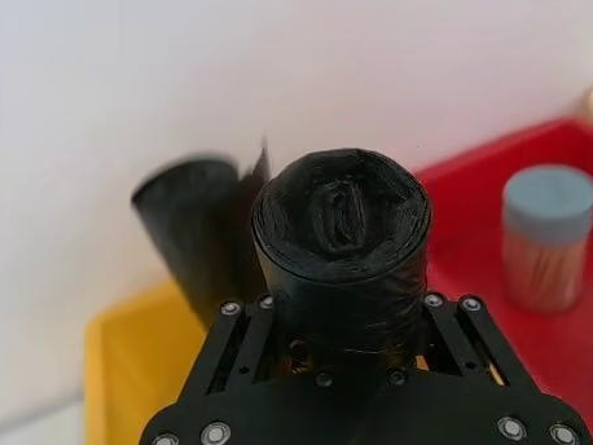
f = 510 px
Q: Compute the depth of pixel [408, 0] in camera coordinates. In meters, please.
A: About 0.302 m
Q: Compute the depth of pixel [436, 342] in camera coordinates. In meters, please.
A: About 0.147 m
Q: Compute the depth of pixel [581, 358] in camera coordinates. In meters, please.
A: About 0.256 m
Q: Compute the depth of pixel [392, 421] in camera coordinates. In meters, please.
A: About 0.115 m
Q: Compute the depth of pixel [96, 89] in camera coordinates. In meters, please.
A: About 0.261 m
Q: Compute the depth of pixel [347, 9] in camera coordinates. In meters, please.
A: About 0.291 m
